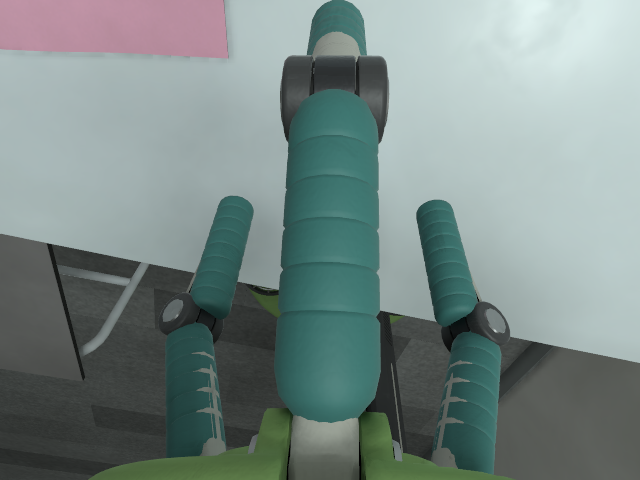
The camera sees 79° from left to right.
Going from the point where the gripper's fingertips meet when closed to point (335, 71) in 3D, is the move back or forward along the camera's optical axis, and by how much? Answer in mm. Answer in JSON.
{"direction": "back", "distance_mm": 73}

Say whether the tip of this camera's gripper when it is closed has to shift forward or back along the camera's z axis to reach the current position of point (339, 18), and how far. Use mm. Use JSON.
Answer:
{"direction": "back", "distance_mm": 44}

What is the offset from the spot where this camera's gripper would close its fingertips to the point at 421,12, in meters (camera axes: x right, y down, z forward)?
(0.048, -0.097, 0.071)

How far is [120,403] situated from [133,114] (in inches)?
83.42

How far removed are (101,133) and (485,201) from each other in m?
0.260

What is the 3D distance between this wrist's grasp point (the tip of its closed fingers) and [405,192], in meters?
0.148

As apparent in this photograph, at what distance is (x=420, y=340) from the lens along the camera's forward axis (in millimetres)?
1547

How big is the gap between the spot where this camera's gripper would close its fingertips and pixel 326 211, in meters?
0.083

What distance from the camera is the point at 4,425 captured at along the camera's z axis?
2.144 meters

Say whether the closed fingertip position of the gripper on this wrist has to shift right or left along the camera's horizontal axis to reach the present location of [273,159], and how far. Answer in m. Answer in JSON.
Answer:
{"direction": "left", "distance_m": 0.036}

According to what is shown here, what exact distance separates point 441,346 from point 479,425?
1.588 meters

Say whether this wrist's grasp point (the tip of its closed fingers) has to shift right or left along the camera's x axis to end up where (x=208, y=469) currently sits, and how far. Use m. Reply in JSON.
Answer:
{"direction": "left", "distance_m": 0.017}

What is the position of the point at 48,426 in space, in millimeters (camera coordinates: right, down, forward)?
(-1489, 1023, 2130)

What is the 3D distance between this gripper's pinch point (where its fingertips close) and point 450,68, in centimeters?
13.3

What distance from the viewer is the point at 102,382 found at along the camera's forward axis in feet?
6.007

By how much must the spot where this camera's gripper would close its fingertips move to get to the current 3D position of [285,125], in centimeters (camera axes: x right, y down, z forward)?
(-1.0, 0.3, -7.1)

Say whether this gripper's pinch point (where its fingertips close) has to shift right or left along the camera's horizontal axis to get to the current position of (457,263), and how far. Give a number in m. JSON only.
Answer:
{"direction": "right", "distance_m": 0.040}

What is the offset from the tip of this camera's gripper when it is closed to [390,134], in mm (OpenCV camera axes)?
(39, -45, 112)

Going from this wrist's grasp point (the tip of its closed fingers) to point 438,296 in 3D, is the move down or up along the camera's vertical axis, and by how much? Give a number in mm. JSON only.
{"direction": "down", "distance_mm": 39}

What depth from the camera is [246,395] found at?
1.853m
